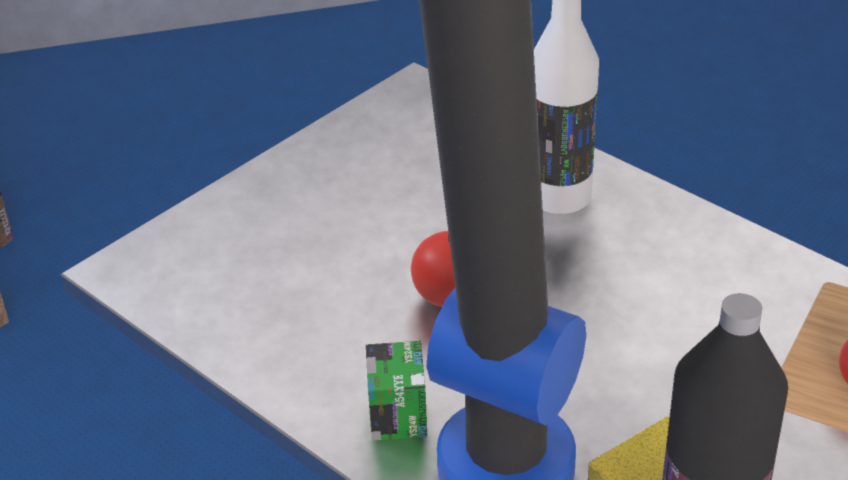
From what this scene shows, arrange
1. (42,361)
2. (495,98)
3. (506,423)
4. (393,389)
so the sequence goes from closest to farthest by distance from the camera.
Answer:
(495,98)
(506,423)
(393,389)
(42,361)

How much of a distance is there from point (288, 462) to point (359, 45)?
1.434 meters

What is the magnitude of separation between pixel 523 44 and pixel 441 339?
1.102ft

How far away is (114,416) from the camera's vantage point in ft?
8.766

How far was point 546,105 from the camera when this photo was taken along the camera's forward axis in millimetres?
1568

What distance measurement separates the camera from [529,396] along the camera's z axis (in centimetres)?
120.0

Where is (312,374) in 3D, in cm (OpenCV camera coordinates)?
(-11.5, 13.8, 146.1)

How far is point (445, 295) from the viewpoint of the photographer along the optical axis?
1.493 m

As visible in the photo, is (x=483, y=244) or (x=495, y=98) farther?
(x=483, y=244)

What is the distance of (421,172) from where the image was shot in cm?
172.7

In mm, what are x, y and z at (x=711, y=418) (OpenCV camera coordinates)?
(219, 136, 1082)

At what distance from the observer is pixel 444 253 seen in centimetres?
148.8

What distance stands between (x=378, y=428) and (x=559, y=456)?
0.593 ft

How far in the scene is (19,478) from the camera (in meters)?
2.559

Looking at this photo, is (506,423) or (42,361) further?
(42,361)

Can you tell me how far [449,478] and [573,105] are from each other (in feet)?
1.537

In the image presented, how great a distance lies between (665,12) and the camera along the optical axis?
12.335 ft
